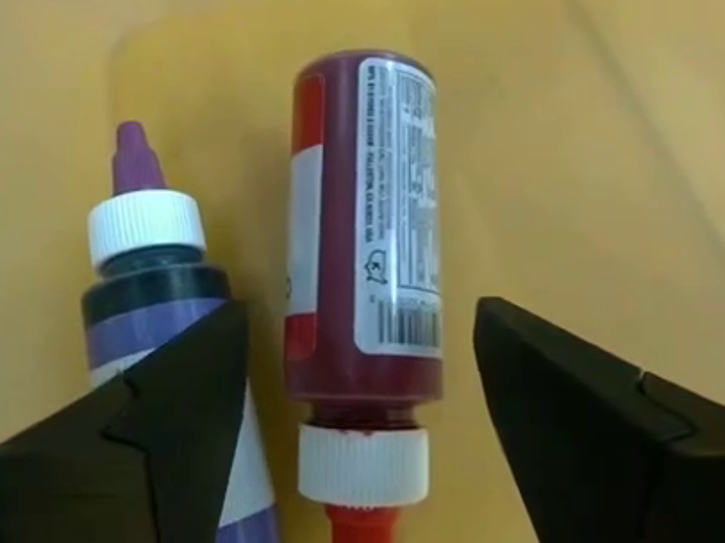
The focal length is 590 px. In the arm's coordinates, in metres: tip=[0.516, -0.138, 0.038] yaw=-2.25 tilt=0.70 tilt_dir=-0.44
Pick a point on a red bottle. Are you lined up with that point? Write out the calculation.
Red bottle: at (365, 265)
Going straight down, the gripper lands at: (381, 339)
Offset right in the picture ≈ -0.003 m
Offset up in the picture ≈ 0.015 m
Picture right, in the arm's axes = (cos(yaw), sin(yaw)) = (cos(-2.25), sin(-2.25)) = (-0.628, -0.778)
Picture up, in the arm's axes = (-sin(yaw), cos(yaw)) = (0.778, -0.628)
Move = offset right × picture right + offset up × picture up = -0.003 × (-0.628, -0.778) + 0.015 × (0.778, -0.628) = (0.014, -0.007) m
Target = tip + move = (0.516, -0.138) + (0.014, -0.007) = (0.530, -0.145) m
Distance to move = √(0.014² + (-0.007)²) = 0.016 m
Lined up (within 0.02 m)? 0.016 < 0.02, so yes
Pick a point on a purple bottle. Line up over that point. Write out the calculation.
Purple bottle: at (156, 279)
Going straight down, the gripper lands at: (381, 339)
Offset right in the picture ≈ -0.050 m
Offset up in the picture ≈ 0.015 m
Picture right, in the arm's axes = (cos(yaw), sin(yaw)) = (cos(-2.25), sin(-2.25)) = (-0.628, -0.778)
Picture up, in the arm's axes = (-sin(yaw), cos(yaw)) = (0.778, -0.628)
Move = offset right × picture right + offset up × picture up = -0.050 × (-0.628, -0.778) + 0.015 × (0.778, -0.628) = (0.043, 0.029) m
Target = tip + move = (0.516, -0.138) + (0.043, 0.029) = (0.559, -0.109) m
Distance to move = √(0.043² + 0.029²) = 0.052 m
Lined up already (within 0.02 m)? 0.052 ≥ 0.02, so no
